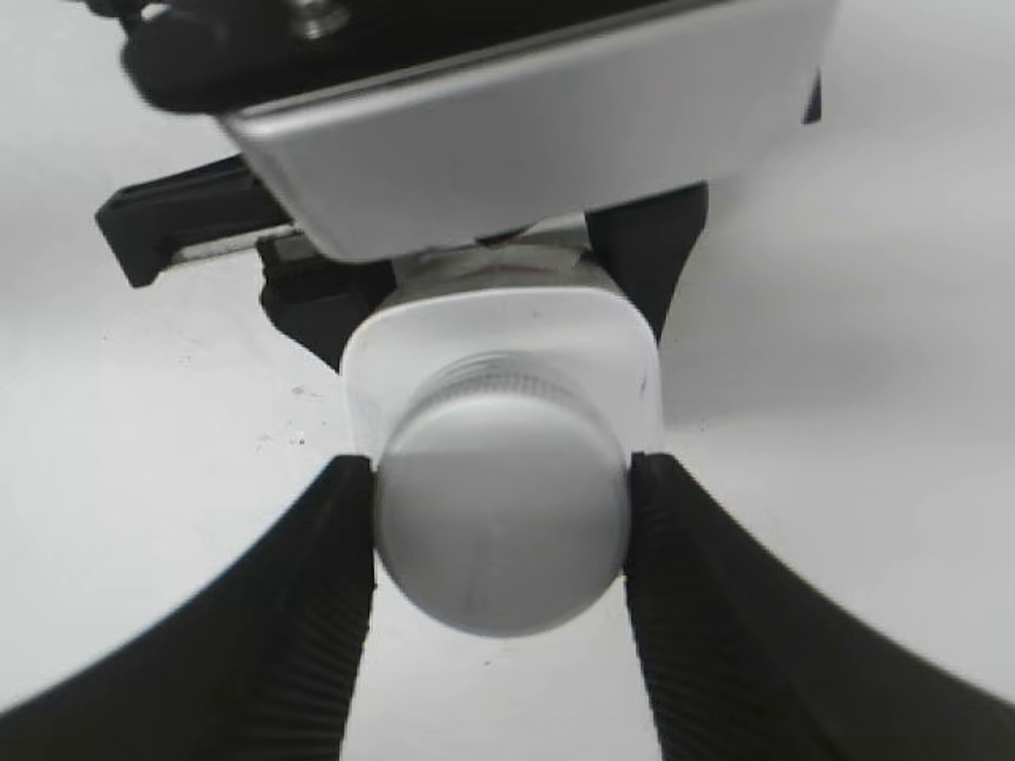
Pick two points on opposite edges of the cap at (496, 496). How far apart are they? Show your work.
Actual size: about 3.5 cm
Edges: (378, 496), (627, 496)
Apparent size = 627 - 378 = 249 px
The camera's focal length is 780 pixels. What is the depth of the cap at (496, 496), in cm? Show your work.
Depth = focal length * actual size / apparent size = 780 * 3.5 / 249 = 11.0 cm
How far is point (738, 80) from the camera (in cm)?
9.0
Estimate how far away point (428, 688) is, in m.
0.258
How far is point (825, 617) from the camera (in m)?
0.077
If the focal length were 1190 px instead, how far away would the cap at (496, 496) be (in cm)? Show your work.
Depth = focal length * actual size / apparent size = 1190 * 3.5 / 249 = 16.7 cm
